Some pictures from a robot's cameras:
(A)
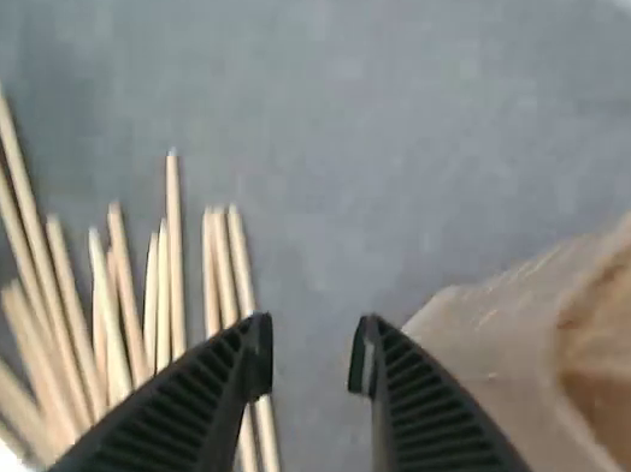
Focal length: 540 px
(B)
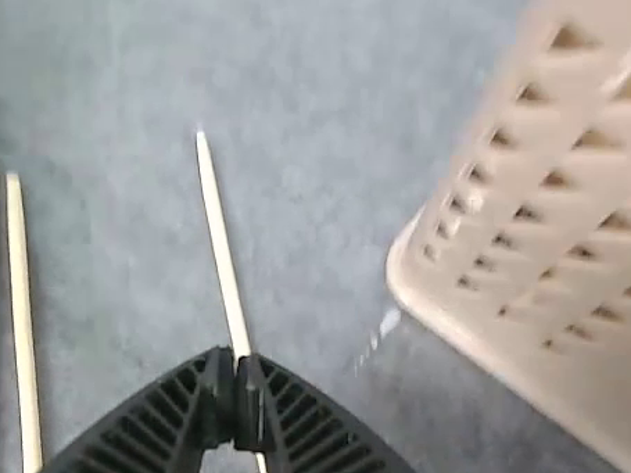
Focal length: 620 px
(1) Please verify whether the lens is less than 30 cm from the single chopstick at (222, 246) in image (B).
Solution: Yes.
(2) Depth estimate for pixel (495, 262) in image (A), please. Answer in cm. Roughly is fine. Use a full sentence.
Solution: Relative to the camera, pixel (495, 262) in image (A) sits at a depth of 29 cm.
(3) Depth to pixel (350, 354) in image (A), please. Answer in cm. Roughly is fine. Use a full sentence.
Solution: The camera's distance to pixel (350, 354) in image (A) comes out to 27 cm.
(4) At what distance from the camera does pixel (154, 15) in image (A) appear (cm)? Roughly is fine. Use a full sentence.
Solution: The depth at pixel (154, 15) in image (A) is 31 cm.
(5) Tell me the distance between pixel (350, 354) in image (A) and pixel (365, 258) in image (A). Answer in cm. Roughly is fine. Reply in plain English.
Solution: Straight-line distance, pixel (350, 354) in image (A) to pixel (365, 258) in image (A): 5 cm.
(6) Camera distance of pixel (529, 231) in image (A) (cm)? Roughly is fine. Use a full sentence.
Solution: Relative to the camera, pixel (529, 231) in image (A) sits at a depth of 30 cm.
